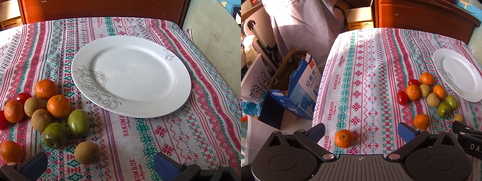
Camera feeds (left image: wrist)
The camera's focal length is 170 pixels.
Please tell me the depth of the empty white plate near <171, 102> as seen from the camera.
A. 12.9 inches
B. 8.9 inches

B. 8.9 inches

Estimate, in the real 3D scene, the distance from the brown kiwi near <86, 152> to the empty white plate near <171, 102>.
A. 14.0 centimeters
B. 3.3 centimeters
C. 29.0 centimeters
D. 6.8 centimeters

A. 14.0 centimeters

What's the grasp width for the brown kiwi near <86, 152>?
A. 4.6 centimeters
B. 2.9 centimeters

B. 2.9 centimeters

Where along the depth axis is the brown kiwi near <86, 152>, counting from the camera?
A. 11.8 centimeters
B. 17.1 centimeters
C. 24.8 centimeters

B. 17.1 centimeters

